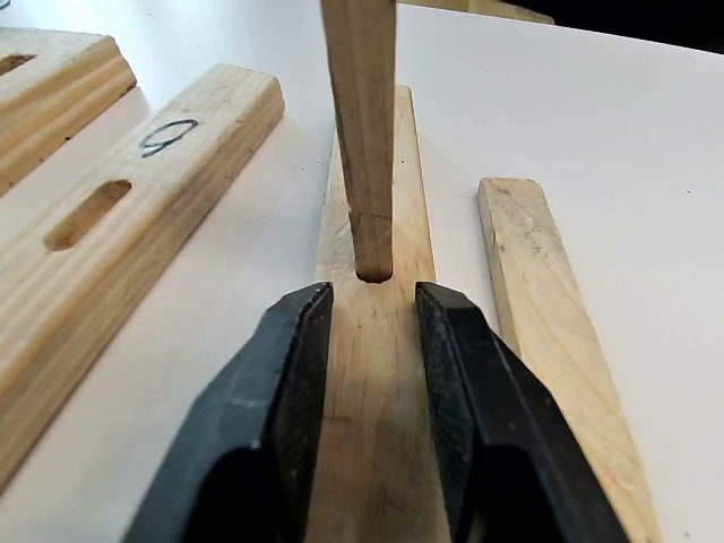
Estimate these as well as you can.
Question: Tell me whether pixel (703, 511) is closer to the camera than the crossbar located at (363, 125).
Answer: no

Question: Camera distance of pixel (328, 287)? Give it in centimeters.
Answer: around 9.2 centimeters

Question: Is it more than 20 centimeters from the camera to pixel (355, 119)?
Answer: no

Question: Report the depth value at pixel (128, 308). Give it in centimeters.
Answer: around 10.7 centimeters

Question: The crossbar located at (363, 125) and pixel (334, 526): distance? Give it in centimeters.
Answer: around 8.2 centimeters

